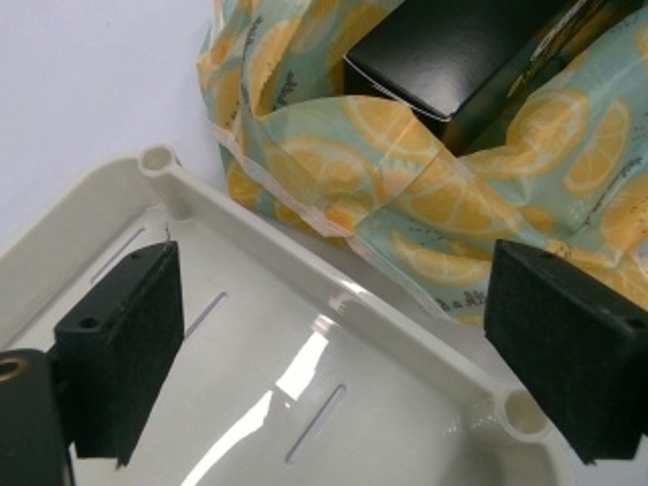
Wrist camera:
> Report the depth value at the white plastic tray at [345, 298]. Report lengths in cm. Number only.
16
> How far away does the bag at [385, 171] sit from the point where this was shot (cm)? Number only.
14
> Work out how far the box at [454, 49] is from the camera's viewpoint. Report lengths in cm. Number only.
17
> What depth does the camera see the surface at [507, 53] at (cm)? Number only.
17
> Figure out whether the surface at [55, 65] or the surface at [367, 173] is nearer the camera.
surface at [367, 173]
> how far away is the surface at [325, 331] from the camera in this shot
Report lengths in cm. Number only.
18
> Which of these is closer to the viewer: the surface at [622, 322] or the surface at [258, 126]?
surface at [622, 322]
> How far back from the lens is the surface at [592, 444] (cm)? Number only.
7
